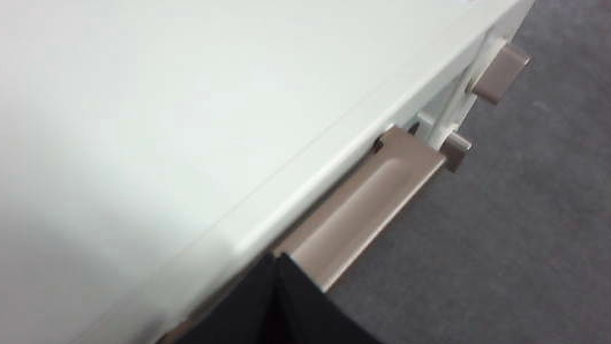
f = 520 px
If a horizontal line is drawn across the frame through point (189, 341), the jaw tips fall above it.
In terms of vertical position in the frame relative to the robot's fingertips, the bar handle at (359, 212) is further up.
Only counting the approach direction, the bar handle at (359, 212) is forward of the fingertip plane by 0.073m.
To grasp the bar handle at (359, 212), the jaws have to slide right.
